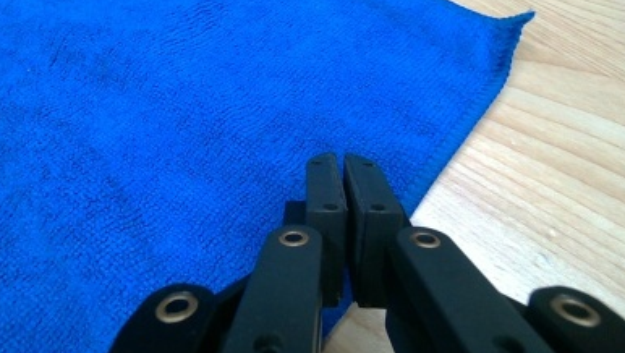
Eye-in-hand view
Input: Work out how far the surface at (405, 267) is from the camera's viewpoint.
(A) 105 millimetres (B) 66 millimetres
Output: B
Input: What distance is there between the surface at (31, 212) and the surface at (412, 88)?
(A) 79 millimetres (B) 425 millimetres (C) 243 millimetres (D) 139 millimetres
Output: D
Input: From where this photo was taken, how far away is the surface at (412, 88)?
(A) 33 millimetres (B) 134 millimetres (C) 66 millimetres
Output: B
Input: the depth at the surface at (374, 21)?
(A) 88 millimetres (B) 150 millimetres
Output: B
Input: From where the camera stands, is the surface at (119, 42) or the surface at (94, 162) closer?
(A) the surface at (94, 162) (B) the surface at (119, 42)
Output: A
